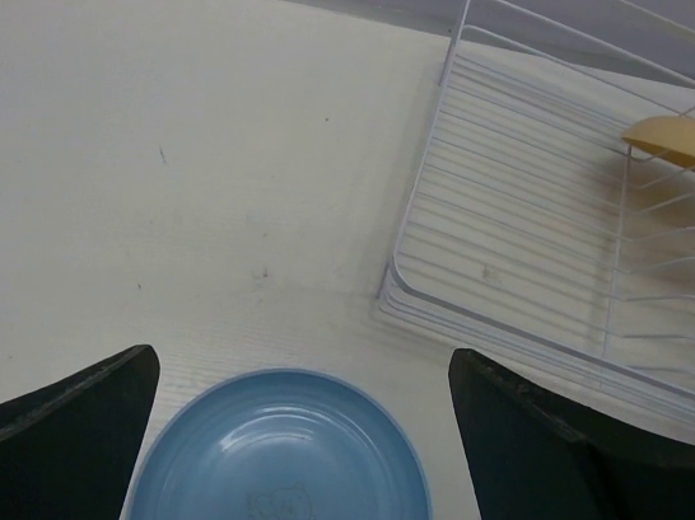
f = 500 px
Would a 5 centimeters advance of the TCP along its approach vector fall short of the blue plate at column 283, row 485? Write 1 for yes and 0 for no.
0
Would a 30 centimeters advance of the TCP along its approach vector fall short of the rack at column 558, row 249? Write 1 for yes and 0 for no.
0
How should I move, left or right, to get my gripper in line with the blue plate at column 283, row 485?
left
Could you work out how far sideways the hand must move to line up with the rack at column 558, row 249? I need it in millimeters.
right 218 millimeters
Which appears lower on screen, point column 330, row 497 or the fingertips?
point column 330, row 497
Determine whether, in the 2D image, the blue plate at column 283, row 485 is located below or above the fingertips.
below
